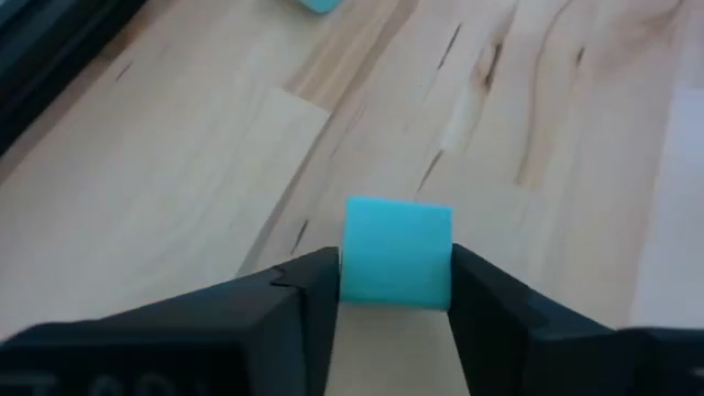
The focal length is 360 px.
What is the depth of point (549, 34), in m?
0.165
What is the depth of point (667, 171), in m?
0.146
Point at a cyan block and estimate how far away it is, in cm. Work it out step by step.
Pixel: (397, 238)
Edges: (342, 248), (450, 258)
Size in the image = √((450 - 342)² + (258 - 248)²) = 108 px
Real size ≈ 3.0 cm
Depth = focal length × real size / size in the image = 360 × 3.0 / 108 = 10.0 cm
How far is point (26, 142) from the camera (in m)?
0.127
